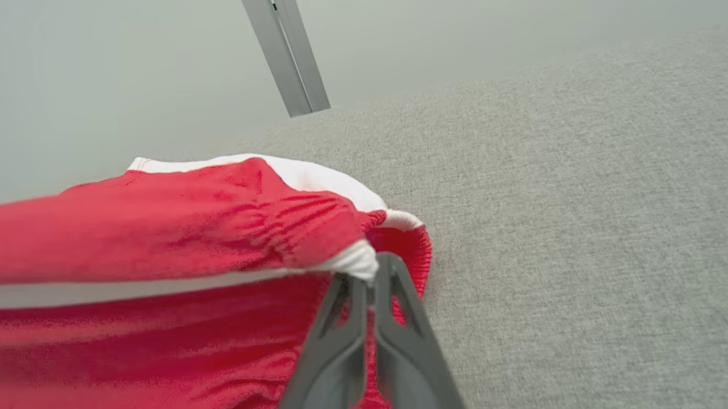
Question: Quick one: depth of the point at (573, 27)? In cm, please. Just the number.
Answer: 64.0

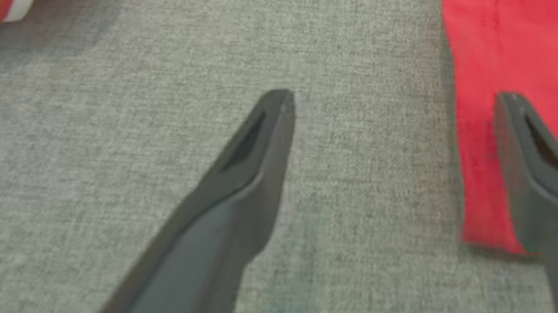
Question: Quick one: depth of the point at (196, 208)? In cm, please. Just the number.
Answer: 7.9

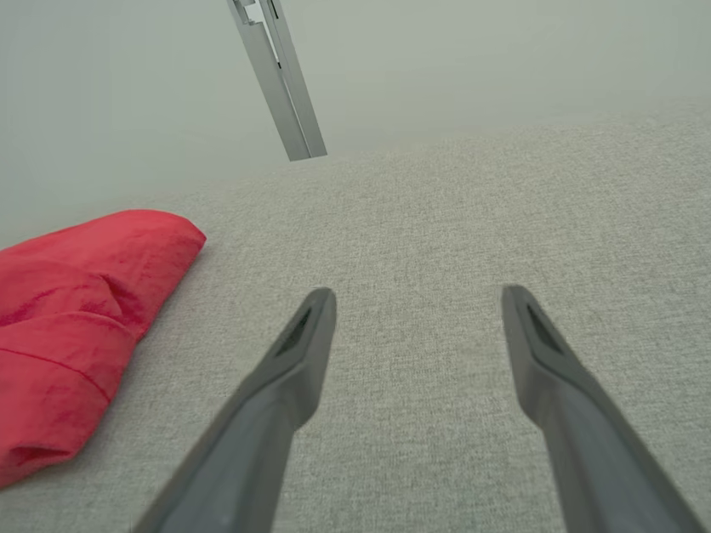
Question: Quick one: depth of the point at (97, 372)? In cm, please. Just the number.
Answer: 21.2

